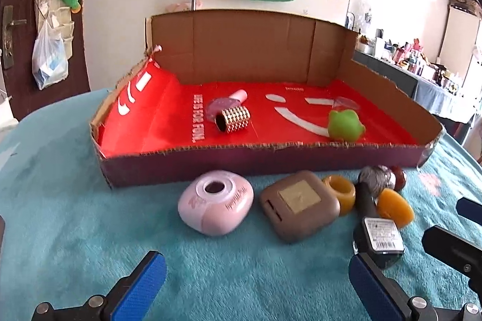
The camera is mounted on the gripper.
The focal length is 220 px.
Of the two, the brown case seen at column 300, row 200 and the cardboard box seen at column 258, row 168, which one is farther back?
cardboard box
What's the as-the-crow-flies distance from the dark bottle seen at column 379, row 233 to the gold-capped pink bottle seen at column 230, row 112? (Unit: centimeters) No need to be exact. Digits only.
18
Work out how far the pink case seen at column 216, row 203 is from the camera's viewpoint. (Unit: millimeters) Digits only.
137
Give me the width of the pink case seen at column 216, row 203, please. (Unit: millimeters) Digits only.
44
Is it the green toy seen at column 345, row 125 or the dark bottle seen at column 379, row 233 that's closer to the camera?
dark bottle
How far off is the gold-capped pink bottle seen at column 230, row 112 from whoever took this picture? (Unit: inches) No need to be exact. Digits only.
9
